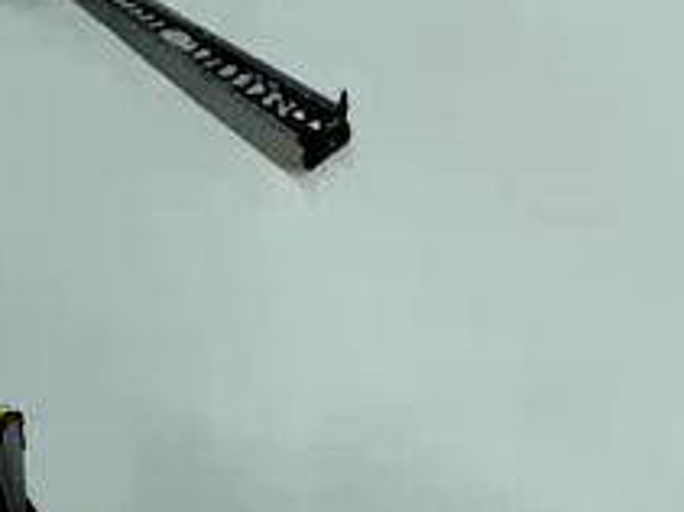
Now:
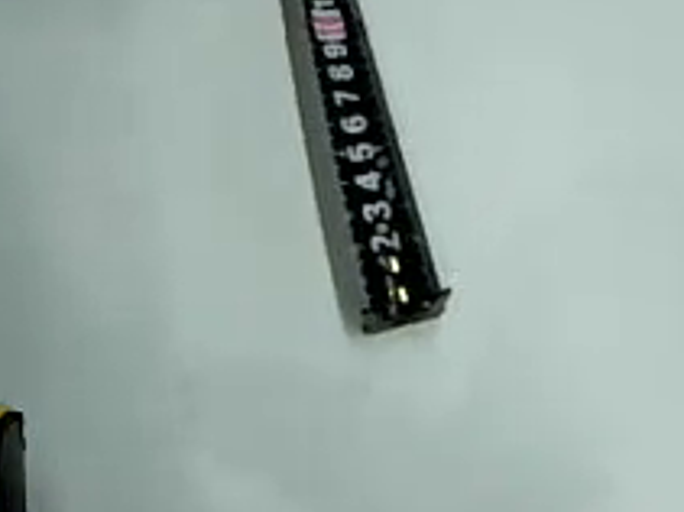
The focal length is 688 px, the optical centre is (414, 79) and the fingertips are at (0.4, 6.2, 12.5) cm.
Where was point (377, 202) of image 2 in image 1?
[269, 95]
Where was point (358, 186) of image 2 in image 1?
[253, 94]
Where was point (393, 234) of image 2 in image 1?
[290, 103]
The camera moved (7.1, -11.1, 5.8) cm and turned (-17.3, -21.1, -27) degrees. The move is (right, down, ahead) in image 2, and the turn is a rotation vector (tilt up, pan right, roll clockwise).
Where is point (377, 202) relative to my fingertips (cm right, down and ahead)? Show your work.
In image 1: (269, 95)
Lens distortion: small
With the camera's turn undone = (269, 95) rotated by (17.3, 21.1, 27) degrees = (577, -122)
Shift in y = -122 - 202 = -324 px
Pixels from centre = -122 - 79 = -201 px
Depth = (focal length * move down - pixels from centre * move ahead) / shift = (688 * (-11.1) - (-201) * 5.8) / (-324) = (-7636.8 - (-1165.8)) / (-324) = -6471 / (-324) = 20.0 cm
Right of the camera = (x - centre x) * depth / focal length = (377 - 414) * 20.0 / 688 = -1.1 cm
Down from the camera = (y - centre y) * depth / focal length = (202 - 79) * 20.0 / 688 = 3.6 cm
Offset = (right, down, depth) - fingertips = (-1.1, 3.6, 20.0) - (0.4, 6.2, 12.5) = (-1.5, -2.6, 7.5) cm
Would the fingertips close on that exact spot? no
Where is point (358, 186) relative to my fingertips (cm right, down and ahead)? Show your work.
In image 1: (253, 94)
Lens distortion: small
With the camera's turn undone = (253, 94) rotated by (17.3, 21.1, 27) degrees = (563, -130)
Shift in y = -130 - 186 = -316 px
Pixels from centre = -130 - 79 = -209 px
Depth = (focal length * move down - pixels from centre * move ahead) / shift = (688 * (-11.1) - (-209) * 5.8) / (-316) = (-7636.8 - (-1212.2)) / (-316) = -6424.6 / (-316) = 20.3 cm
Right of the camera = (x - centre x) * depth / focal length = (358 - 414) * 20.3 / 688 = -1.7 cm
Down from the camera = (y - centre y) * depth / focal length = (186 - 79) * 20.3 / 688 = 3.2 cm
Offset = (right, down, depth) - fingertips = (-1.7, 3.2, 20.3) - (0.4, 6.2, 12.5) = (-2.1, -3.0, 7.8) cm
Would the fingertips close on that exact spot? no
